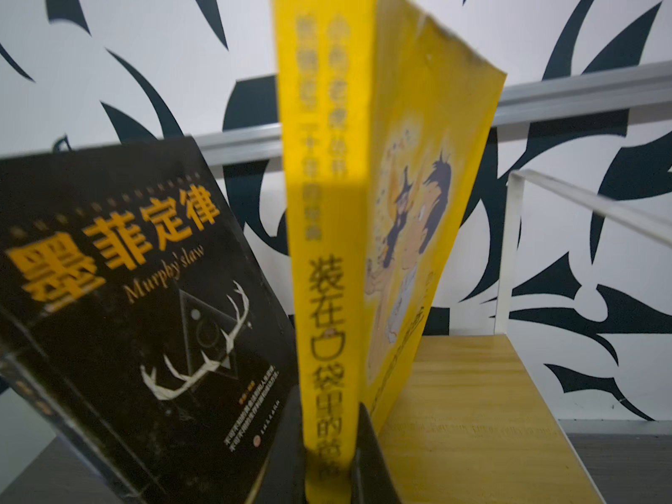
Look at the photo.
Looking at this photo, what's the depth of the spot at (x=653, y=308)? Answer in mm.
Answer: Looks like 352 millimeters.
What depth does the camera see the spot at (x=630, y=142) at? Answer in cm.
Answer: Somewhere near 28.8 centimeters.
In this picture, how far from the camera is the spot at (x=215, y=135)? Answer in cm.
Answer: Approximately 30.3 centimeters.
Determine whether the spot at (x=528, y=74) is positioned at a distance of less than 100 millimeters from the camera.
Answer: nope
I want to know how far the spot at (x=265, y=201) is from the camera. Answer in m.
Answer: Around 0.357 meters.
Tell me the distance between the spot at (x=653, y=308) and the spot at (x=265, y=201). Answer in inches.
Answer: Best guess: 20.0 inches.
